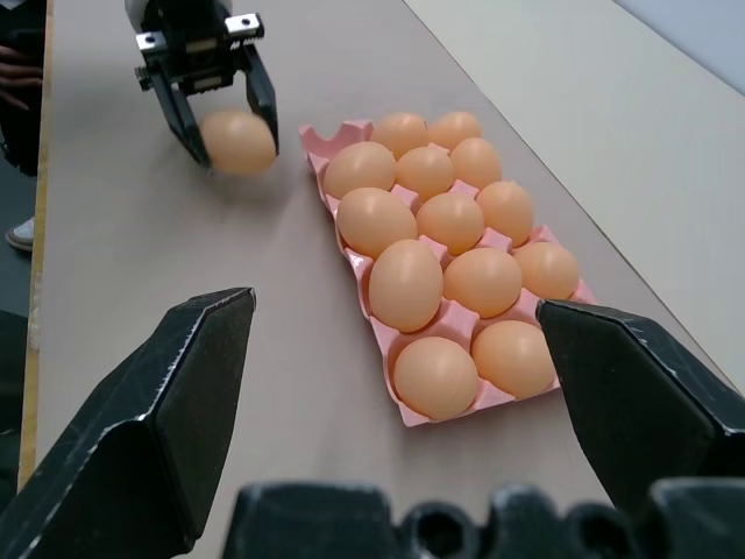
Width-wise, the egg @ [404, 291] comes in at 4 cm.
